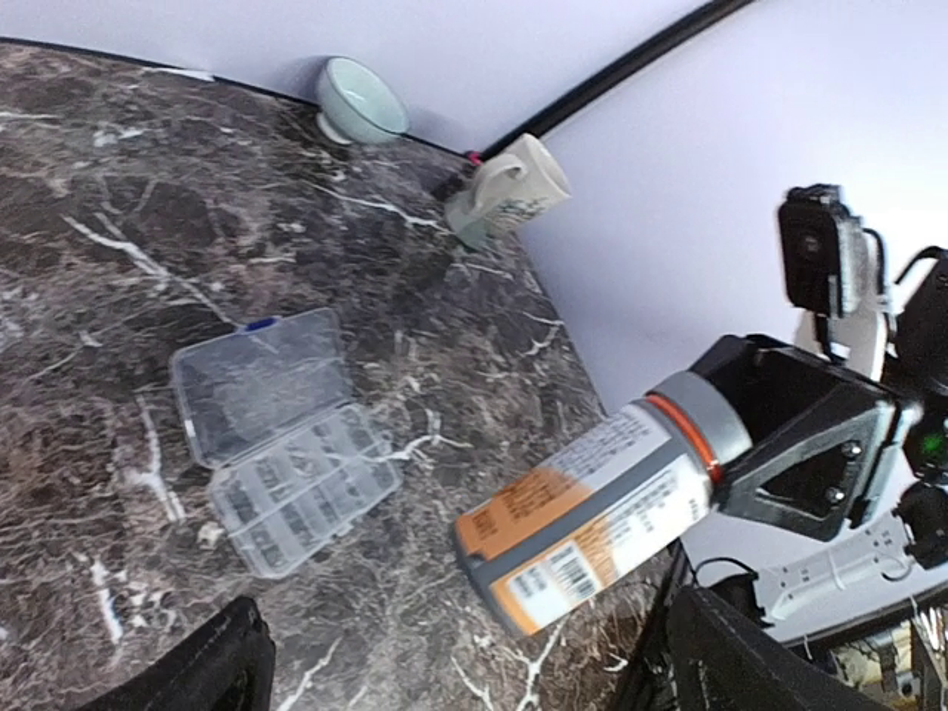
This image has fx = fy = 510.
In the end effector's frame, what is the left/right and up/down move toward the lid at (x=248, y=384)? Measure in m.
0.137 m left / 0.049 m down
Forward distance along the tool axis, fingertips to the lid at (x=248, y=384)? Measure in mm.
202 mm
